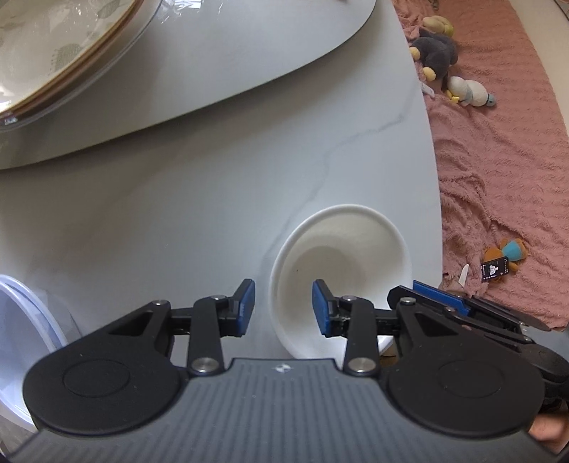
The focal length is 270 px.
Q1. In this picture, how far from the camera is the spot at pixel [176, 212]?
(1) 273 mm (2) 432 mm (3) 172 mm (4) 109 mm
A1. 3

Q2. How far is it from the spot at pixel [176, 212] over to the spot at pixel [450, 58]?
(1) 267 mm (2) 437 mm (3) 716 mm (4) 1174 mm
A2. 4

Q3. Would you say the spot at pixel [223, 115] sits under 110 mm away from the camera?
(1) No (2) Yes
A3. 1

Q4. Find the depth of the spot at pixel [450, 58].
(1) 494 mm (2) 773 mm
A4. 2

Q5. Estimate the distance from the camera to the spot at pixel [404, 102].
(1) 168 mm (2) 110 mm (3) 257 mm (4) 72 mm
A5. 3

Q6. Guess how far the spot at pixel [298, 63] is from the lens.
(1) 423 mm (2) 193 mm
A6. 2

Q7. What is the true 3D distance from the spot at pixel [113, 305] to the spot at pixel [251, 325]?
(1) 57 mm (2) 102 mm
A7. 2

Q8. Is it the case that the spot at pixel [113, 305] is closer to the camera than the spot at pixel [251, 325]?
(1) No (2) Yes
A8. 2

